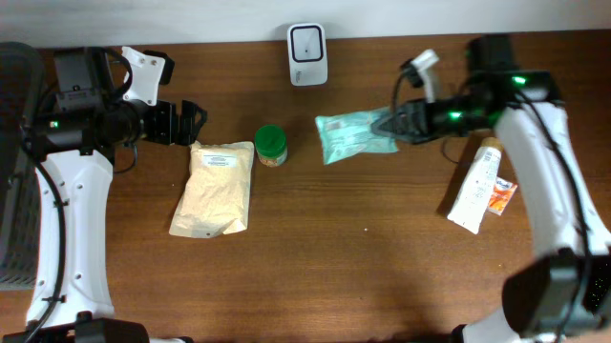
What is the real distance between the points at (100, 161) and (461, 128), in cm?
47.7
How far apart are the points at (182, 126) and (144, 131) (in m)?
0.057
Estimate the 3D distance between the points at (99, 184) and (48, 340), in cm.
16.4
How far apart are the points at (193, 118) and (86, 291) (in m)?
0.311
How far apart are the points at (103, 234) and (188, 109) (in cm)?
24.6
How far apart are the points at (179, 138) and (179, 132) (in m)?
0.009
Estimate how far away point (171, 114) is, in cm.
62.9
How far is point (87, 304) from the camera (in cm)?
40.0
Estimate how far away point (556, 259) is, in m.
0.418
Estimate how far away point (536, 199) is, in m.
0.477
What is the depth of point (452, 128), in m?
0.634
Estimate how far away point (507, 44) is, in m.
0.590
